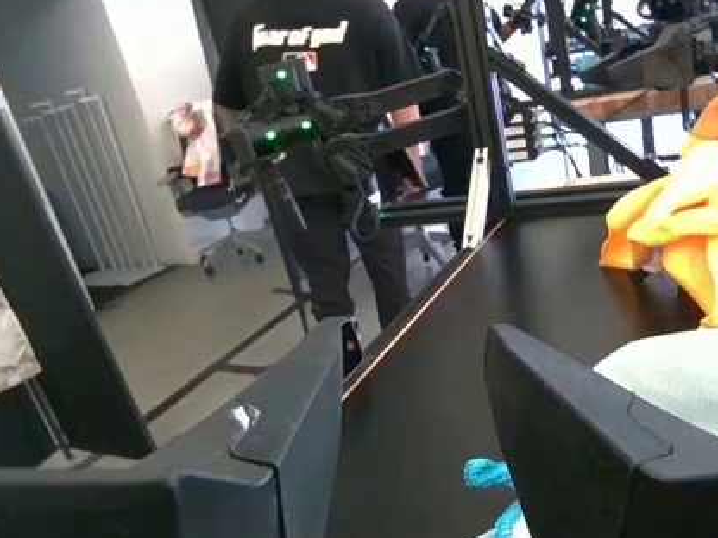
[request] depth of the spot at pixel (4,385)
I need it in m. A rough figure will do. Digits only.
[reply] 1.8
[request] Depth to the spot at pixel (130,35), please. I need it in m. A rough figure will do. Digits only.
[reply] 3.9
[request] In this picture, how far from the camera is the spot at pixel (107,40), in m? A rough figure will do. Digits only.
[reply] 3.8
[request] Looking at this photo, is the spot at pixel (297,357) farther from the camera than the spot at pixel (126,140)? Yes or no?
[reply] no
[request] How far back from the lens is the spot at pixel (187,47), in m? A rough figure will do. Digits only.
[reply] 4.2
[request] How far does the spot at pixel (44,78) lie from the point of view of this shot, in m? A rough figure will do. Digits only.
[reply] 4.0
